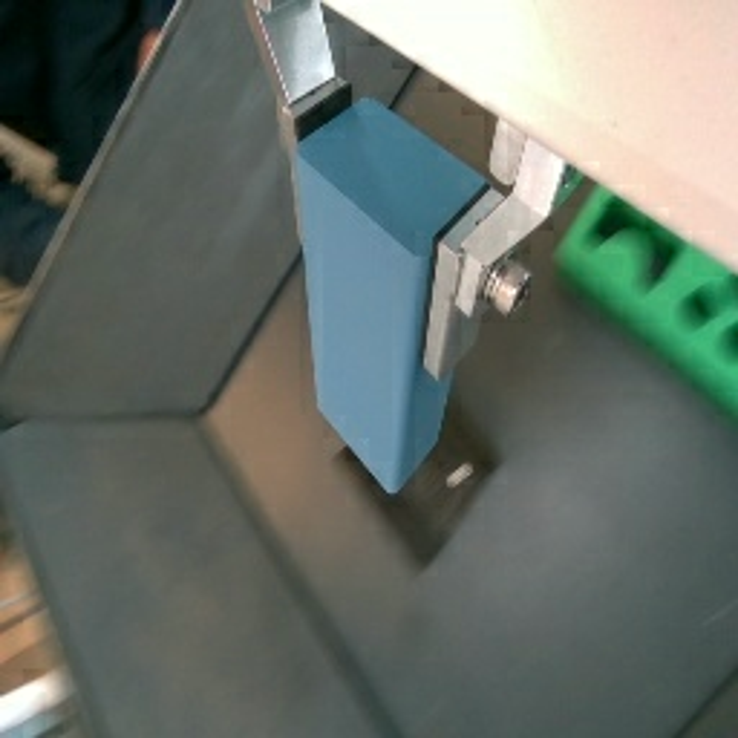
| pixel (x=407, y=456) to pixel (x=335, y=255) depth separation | 1.5 inches |
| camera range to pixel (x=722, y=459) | 14.5 inches |
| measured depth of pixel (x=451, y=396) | 18.0 inches |
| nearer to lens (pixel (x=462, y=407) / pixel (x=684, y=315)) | pixel (x=684, y=315) |
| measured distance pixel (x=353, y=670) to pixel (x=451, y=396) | 9.4 inches |
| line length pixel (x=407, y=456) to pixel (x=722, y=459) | 13.4 inches |
